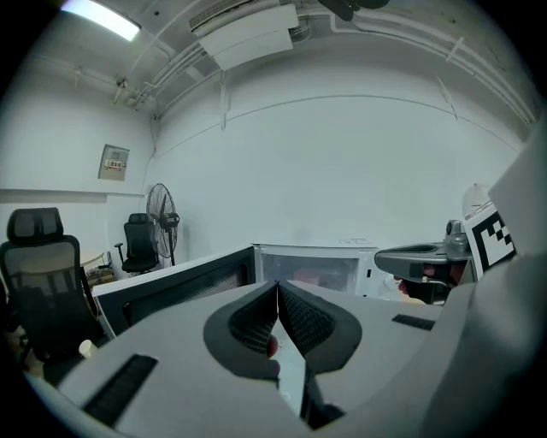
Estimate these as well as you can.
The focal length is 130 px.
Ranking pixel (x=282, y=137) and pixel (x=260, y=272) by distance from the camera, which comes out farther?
Pixel (x=282, y=137)
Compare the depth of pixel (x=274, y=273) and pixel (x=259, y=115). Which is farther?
Pixel (x=259, y=115)
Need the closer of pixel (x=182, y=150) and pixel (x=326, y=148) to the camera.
Pixel (x=326, y=148)
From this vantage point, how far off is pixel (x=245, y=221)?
113.1 centimetres
